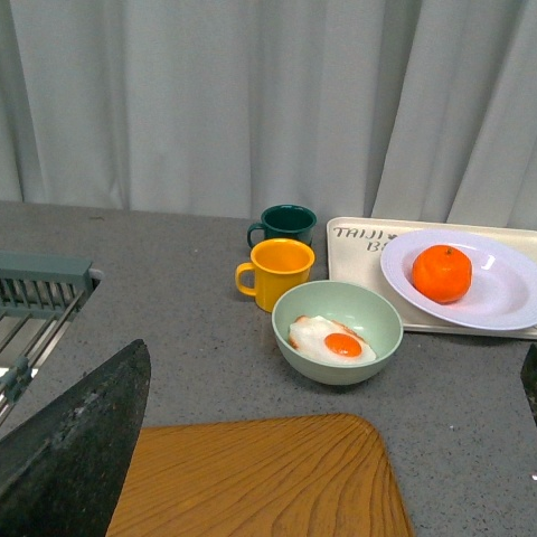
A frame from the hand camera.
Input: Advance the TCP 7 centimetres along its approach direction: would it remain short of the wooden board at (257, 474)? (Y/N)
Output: Y
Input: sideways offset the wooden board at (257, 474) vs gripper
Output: left by 3.7 centimetres
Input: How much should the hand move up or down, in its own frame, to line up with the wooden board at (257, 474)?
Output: down by 25.2 centimetres
